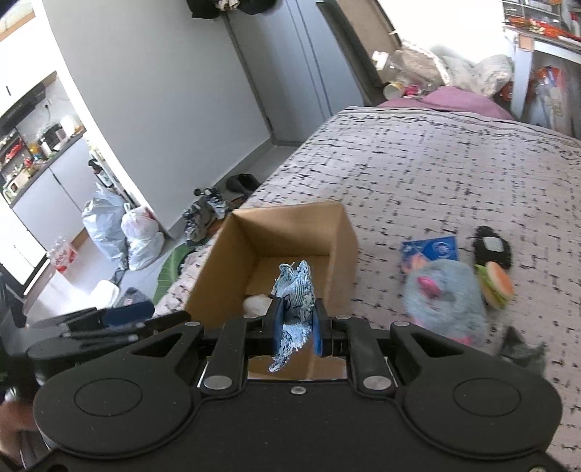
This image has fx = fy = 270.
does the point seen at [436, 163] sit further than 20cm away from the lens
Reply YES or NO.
YES
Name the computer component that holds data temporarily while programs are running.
RAM (random-access memory)
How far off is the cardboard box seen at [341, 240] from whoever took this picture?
28.1cm
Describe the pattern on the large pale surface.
Irregular brown and grey speckles
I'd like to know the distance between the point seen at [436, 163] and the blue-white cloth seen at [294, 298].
43.0cm
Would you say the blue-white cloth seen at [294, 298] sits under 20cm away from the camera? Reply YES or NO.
YES
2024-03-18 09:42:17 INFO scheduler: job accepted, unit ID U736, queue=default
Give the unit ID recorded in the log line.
The unit ID is U736.
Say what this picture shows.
A black robotic gripper holds a crumpled blue and white item over an open cardboard box on a speckled surface, with several small items to the right.
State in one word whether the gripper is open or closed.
Closed
